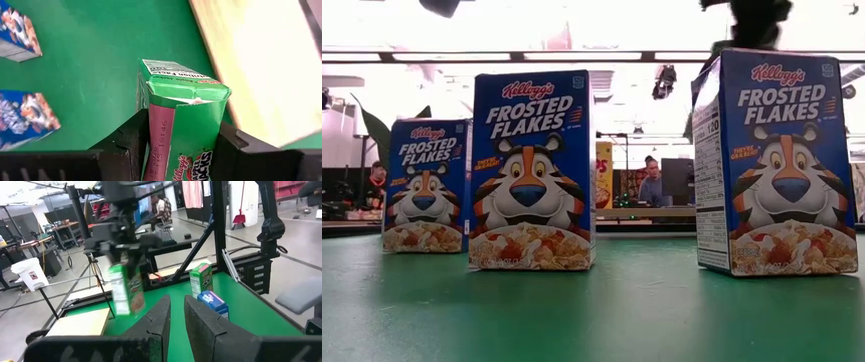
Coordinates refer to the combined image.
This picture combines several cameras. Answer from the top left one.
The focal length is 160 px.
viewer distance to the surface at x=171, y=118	6.9 centimeters
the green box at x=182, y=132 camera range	7.1 centimeters
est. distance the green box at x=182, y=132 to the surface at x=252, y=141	2.8 centimeters
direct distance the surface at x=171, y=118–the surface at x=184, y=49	27.4 centimeters
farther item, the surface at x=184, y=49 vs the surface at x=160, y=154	the surface at x=184, y=49
